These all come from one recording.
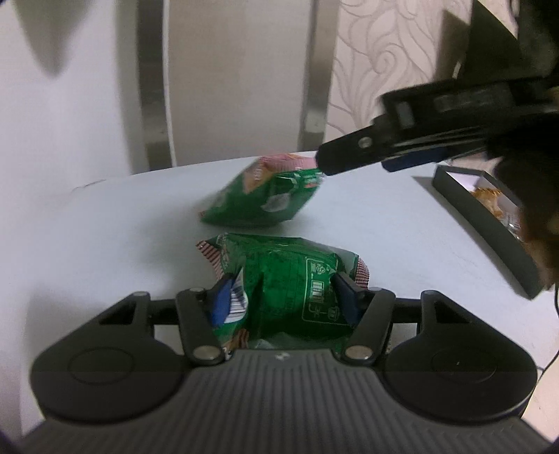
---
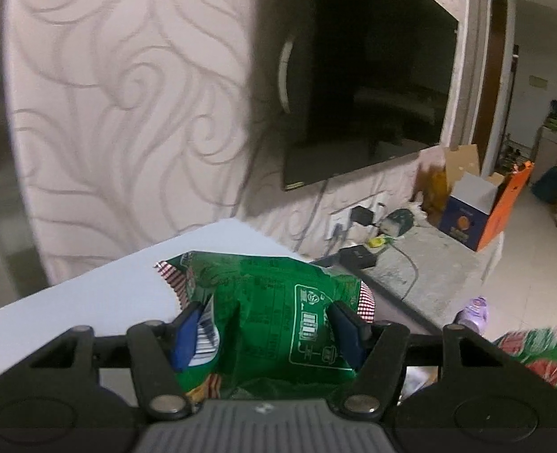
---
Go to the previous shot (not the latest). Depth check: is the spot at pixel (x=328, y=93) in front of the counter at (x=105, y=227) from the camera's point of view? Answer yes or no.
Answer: No
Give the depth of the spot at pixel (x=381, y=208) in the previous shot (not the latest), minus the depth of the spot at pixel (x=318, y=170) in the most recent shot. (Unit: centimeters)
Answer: -33.2cm
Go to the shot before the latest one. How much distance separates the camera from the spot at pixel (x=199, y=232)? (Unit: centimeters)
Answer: 28.3cm
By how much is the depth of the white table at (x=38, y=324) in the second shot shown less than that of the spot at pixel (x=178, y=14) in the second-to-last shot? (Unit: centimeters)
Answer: 5.0cm
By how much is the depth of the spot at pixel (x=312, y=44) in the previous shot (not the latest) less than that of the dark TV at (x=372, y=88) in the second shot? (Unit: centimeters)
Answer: 28.3cm
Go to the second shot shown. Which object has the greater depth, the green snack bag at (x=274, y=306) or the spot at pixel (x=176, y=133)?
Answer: The spot at pixel (x=176, y=133)
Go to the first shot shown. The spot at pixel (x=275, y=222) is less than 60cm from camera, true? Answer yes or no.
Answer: Yes
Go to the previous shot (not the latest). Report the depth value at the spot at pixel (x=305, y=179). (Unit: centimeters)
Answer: 25.4cm
